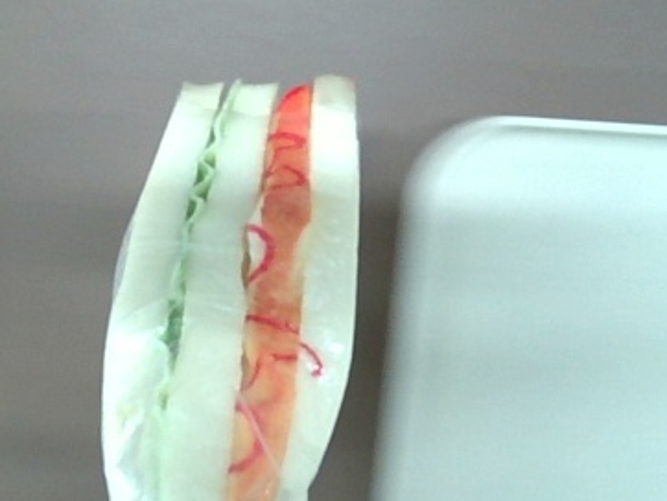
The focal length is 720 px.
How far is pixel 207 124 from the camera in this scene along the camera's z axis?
0.516 ft

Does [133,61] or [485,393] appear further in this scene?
[485,393]

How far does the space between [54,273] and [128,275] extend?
0.570 ft

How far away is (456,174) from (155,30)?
0.128m

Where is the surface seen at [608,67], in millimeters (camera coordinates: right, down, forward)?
(103, -69, 283)

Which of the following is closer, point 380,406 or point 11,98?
point 11,98

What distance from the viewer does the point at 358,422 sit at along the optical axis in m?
0.308

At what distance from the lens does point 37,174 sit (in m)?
0.280

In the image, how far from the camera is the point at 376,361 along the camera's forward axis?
11.93 inches

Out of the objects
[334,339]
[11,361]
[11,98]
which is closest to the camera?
[334,339]

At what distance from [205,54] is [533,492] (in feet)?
0.758

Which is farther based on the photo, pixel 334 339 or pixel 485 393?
pixel 485 393

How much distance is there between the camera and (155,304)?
0.426 ft

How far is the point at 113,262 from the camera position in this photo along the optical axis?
0.948 ft

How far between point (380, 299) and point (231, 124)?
0.155m

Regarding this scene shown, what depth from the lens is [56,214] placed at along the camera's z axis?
284mm

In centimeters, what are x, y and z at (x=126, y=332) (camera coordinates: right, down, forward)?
(-3.8, 1.5, 12.7)

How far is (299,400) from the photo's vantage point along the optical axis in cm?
12.5

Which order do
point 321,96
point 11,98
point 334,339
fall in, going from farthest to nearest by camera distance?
point 11,98 → point 321,96 → point 334,339

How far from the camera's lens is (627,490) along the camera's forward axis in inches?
12.52

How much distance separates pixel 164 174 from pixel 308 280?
0.130 ft

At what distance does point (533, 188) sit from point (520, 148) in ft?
0.055

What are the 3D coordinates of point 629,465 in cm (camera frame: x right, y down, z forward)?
(12.7, 9.3, 31.5)
